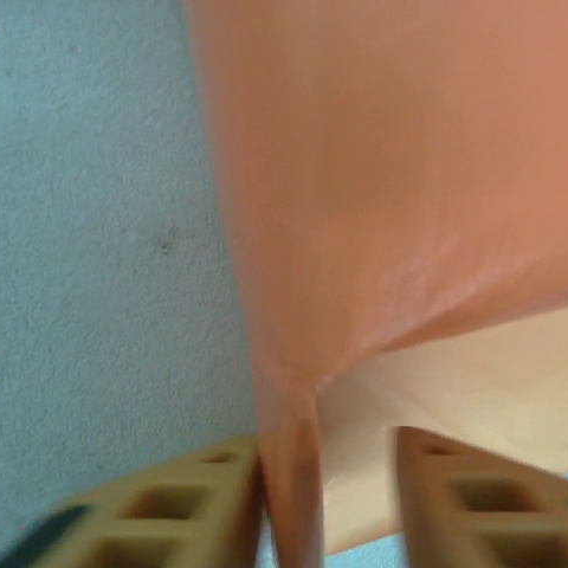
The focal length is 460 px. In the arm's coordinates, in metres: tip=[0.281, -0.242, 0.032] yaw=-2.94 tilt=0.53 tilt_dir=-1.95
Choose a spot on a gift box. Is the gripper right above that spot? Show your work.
Gift box: pixel (517, 379)
Where the gripper would land: (310, 429)
Error right in the picture ≈ 0.059 m
Error up in the picture ≈ 0.007 m
Picture right, in the arm's axes = (cos(yaw), sin(yaw)) = (cos(-2.94), sin(-2.94)) = (-0.980, -0.200)
Picture up, in the arm's axes = (-sin(yaw), cos(yaw)) = (0.200, -0.980)
Move = error right × picture right + error up × picture up = 0.059 × (-0.980, -0.200) + 0.007 × (0.200, -0.980) = (-0.056, -0.019) m
Target = tip + move = (0.281, -0.242) + (-0.056, -0.019) = (0.225, -0.261) m
Length of the move = √((-0.056)² + (-0.019)²) = 0.059 m
Lined up (within 0.02 m)? 0.059 ≥ 0.02, so no
